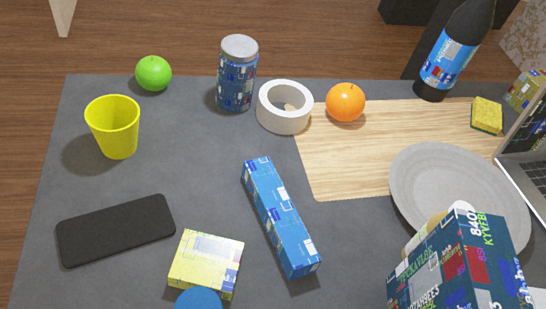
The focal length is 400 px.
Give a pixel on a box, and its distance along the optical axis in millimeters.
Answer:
[280,219], 601 millimeters

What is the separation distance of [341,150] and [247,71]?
9.13 inches

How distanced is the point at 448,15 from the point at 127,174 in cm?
183.9

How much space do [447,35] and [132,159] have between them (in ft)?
2.116

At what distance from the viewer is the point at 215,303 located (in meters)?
0.460

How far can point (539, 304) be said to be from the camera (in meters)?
0.576

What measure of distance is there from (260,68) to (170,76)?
151.9cm

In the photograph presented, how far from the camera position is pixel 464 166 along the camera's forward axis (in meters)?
0.777

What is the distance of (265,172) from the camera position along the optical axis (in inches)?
25.66

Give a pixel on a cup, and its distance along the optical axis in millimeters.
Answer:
(114,118), 674 millimeters

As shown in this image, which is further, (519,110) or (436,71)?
(519,110)

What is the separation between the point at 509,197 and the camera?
73.6cm

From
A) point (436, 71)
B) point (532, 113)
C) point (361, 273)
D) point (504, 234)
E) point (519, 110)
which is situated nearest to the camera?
point (504, 234)

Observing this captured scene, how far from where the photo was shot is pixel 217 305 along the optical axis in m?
0.459

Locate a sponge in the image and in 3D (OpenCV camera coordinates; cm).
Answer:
(486, 116), at (45.0, -8.0, 86.3)

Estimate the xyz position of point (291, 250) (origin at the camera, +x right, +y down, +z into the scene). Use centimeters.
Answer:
(2.7, 13.7, 57.0)

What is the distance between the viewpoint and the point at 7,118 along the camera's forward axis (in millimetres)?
1739

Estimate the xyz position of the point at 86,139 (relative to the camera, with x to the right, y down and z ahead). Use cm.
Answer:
(-32.6, -2.6, 68.3)

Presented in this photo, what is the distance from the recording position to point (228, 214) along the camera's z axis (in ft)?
2.086
